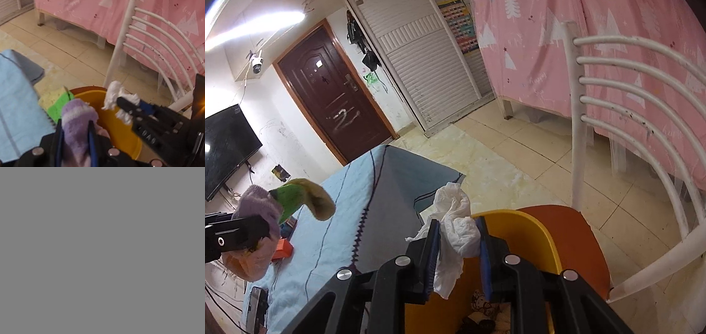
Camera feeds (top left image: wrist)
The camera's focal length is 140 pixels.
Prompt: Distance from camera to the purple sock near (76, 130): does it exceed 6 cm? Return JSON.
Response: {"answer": true}

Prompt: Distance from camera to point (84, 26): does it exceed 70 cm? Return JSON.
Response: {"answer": true}

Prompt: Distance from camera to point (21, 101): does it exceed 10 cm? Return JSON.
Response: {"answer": true}

